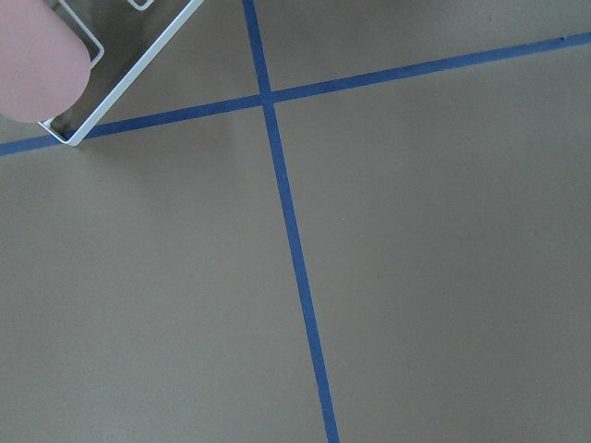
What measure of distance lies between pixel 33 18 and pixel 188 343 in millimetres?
262

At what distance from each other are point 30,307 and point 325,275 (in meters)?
0.26

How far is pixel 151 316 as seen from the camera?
370mm

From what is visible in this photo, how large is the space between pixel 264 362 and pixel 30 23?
29.7cm

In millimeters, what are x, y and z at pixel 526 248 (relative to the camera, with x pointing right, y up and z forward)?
(202, -22, 377)

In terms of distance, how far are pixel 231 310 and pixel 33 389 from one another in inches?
7.20

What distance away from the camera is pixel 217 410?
0.37m

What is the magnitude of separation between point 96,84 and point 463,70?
1.040ft

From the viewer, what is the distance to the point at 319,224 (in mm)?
373

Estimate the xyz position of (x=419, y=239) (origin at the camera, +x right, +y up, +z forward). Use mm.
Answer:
(108, -13, 375)

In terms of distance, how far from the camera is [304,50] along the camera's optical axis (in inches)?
14.65

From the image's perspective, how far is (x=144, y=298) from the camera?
0.37 meters

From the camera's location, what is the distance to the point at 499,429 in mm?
376

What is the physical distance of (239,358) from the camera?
1.219 feet

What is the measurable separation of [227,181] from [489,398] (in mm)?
298

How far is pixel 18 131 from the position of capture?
367 mm

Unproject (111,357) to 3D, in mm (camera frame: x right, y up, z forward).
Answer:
(-159, -115, 369)

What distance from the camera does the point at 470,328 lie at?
0.38 m
